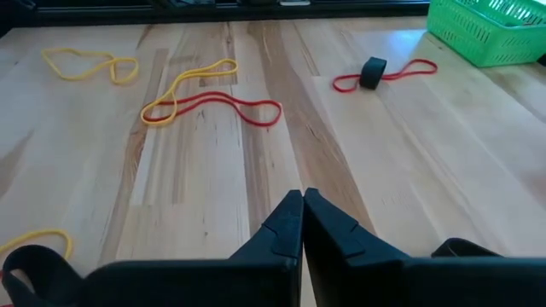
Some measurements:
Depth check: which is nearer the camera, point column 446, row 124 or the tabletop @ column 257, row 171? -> the tabletop @ column 257, row 171
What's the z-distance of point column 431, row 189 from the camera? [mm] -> 222 millimetres
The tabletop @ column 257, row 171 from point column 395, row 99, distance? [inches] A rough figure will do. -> 7 inches
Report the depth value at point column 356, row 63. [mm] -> 358 millimetres
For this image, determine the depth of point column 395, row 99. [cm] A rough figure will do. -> 31 centimetres
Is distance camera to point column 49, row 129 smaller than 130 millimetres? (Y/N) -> N
